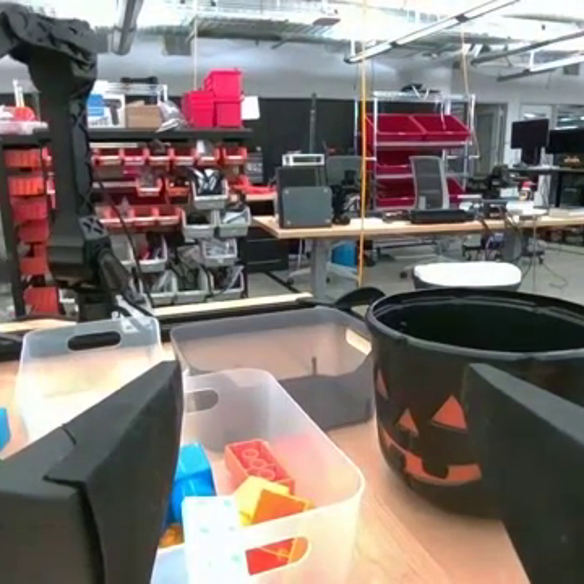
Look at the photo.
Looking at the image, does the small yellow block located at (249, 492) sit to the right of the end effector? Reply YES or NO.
NO
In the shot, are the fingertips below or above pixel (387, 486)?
above
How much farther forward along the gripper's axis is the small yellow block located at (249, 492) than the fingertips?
17.0 cm
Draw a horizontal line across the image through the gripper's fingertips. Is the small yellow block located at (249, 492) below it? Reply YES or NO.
YES
